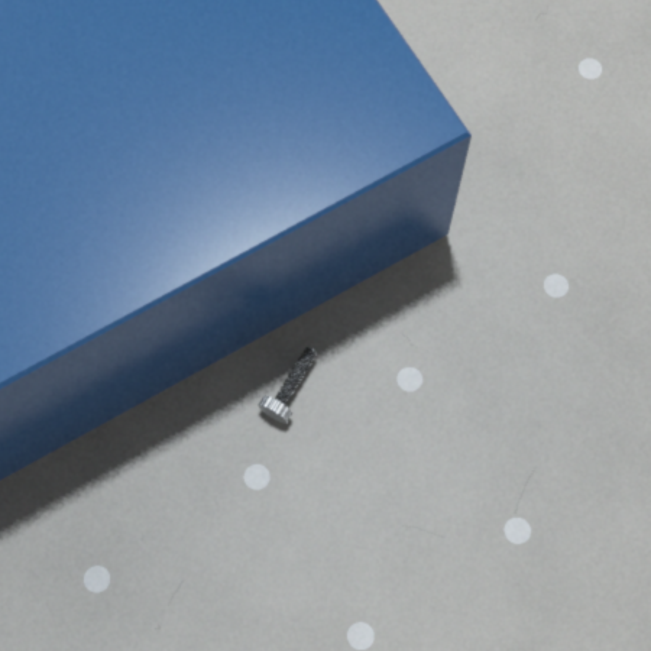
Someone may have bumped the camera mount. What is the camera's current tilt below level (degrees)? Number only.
71
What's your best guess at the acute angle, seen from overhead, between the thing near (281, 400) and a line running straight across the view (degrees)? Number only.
60
